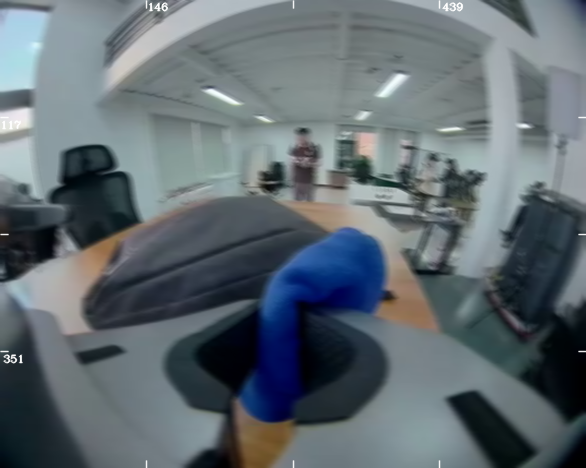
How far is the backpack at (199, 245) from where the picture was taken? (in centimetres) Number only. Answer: 19.6
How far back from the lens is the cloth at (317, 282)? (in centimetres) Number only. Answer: 10.0
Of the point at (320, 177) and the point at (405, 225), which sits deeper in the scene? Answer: point at (320, 177)
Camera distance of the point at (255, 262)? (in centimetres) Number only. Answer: 19.6
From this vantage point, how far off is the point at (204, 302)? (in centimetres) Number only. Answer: 16.2
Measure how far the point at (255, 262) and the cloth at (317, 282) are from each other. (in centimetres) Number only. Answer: 11.4
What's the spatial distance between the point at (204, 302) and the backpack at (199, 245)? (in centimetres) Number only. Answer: 7.6
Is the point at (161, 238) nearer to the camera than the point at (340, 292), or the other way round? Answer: point at (340, 292)
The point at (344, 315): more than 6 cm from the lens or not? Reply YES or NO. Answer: YES
